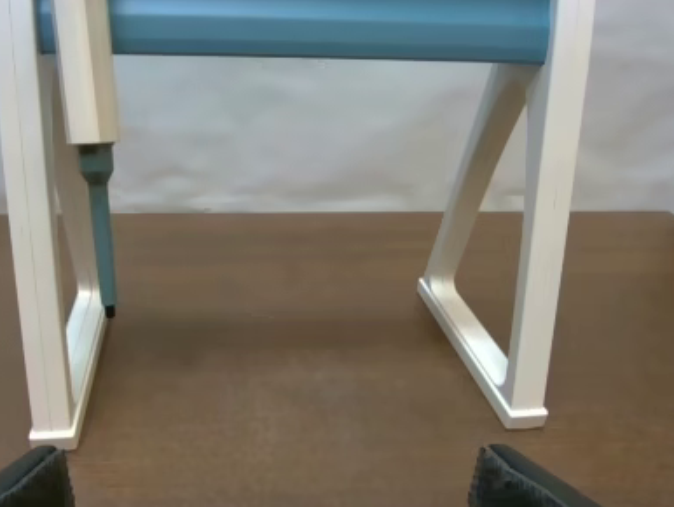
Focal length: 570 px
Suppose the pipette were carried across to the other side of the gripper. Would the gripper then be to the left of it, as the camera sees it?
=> Yes.
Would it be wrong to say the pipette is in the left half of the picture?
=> No.
